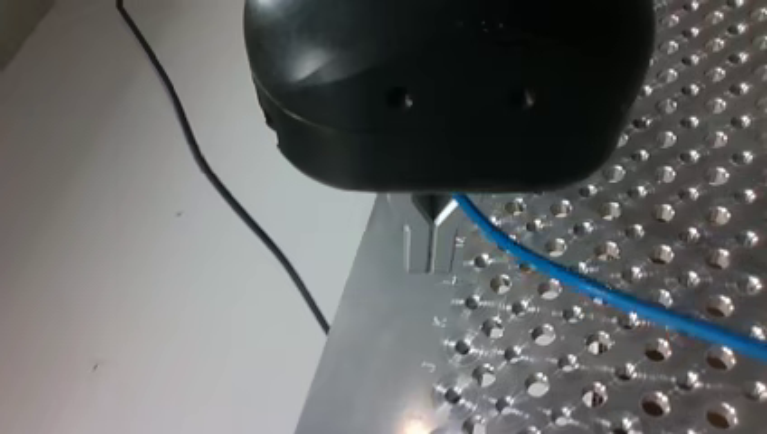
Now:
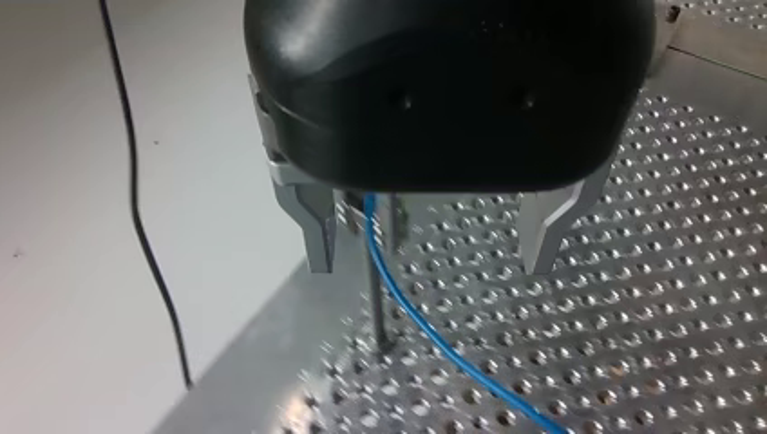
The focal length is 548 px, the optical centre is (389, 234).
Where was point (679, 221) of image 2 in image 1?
out of view
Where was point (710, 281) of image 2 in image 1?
out of view
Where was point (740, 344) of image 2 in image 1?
out of view
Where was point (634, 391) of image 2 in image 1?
out of view
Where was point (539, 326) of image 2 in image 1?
[700, 78]
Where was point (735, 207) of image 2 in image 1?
out of view
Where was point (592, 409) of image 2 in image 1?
out of view
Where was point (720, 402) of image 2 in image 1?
out of view
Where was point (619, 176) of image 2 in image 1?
out of view
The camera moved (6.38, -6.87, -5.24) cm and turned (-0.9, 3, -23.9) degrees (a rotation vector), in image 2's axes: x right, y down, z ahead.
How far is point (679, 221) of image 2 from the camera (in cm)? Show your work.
In image 1: out of view, so can't triangulate
Estimated depth: about 36.4 cm
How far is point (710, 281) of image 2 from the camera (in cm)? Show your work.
In image 1: out of view, so can't triangulate
Estimated depth: about 33.6 cm
